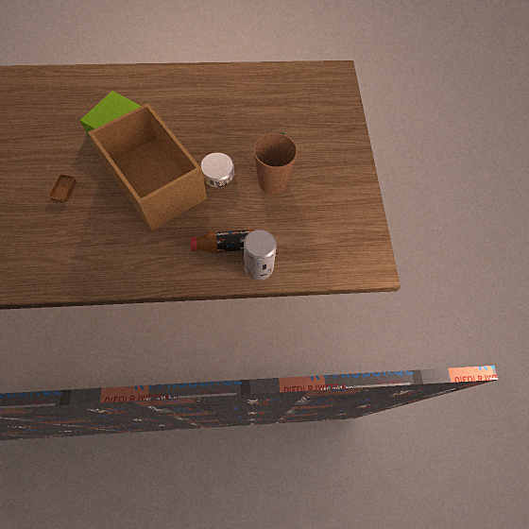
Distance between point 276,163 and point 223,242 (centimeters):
25.5
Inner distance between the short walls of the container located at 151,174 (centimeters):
21.4
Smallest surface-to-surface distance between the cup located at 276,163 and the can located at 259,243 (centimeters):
15.2
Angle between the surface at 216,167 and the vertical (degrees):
90
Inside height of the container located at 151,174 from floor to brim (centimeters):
10.9
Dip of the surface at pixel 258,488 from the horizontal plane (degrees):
0
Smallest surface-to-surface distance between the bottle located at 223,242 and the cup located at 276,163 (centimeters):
11.7
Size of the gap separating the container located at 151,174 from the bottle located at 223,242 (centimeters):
8.2
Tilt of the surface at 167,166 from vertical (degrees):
90
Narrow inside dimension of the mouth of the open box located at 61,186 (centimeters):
3.6
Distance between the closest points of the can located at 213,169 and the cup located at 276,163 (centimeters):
5.8
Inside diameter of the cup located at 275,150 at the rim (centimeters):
9.1
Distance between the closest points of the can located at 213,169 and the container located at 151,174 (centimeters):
1.9
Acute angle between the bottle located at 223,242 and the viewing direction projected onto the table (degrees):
80
